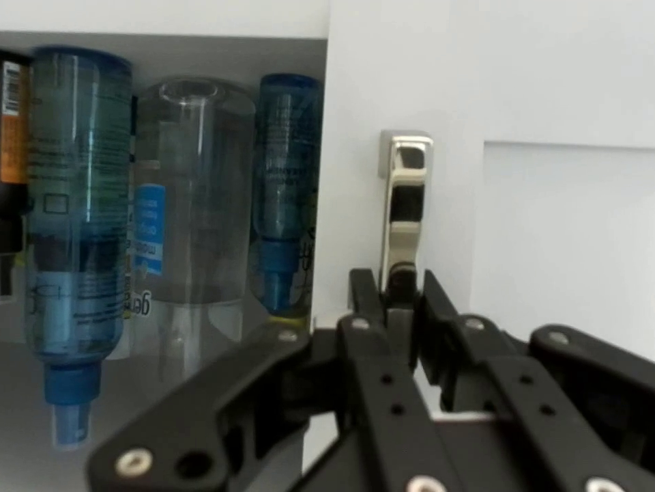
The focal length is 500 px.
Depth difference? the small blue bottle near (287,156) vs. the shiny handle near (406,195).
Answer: 104 millimeters
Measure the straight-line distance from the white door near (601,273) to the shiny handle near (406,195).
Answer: 84 millimeters
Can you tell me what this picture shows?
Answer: A black gripper is at the metal handle of a white cabinet door, with several bottles visible in the open cabinet beside it.
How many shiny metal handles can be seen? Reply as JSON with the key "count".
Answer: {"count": 1}
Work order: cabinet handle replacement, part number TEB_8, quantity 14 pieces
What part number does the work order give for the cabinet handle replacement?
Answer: The part number given is TEB_8.
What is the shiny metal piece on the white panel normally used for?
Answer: Opening and closing the door
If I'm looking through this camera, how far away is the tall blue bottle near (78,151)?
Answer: 234 millimeters
